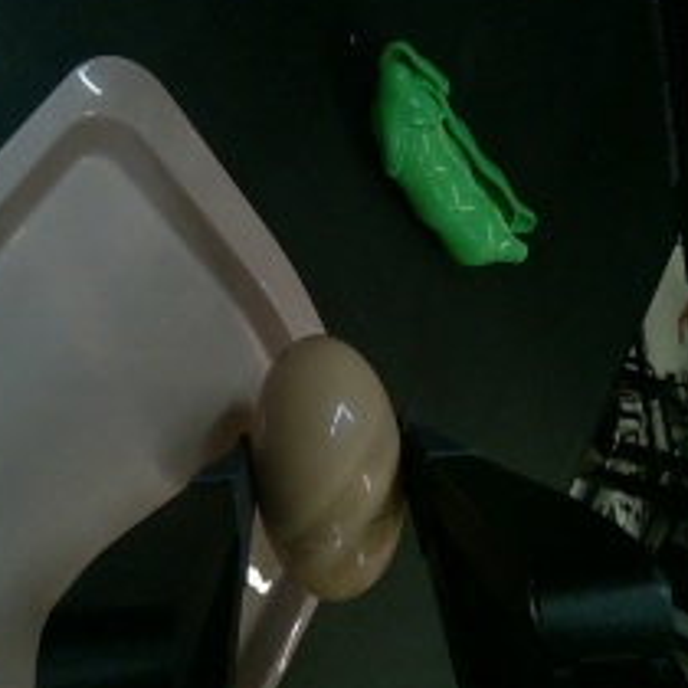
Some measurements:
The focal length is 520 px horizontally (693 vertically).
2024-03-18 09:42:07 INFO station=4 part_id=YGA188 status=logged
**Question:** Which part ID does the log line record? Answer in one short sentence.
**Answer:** The part ID is YGA188.

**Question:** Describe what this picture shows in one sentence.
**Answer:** A gripper with dark jaws is at a glossy beige egg-shaped object by the edge of a pale tray, with a bright green plastic item lying on a dark surface nearby.

**Question:** Which is further off, the pink square board seen at (63, 312) or the point at (165, 686)? Answer in a sentence.
**Answer:** Of the pink square board seen at (63, 312) and the point at (165, 686), the one with the larger depth is the pink square board seen at (63, 312).

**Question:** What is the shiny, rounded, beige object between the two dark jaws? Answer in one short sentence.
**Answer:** It looks like a smooth, egg-shaped object.

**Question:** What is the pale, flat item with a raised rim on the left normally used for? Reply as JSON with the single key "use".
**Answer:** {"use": "holding or carrying items"}

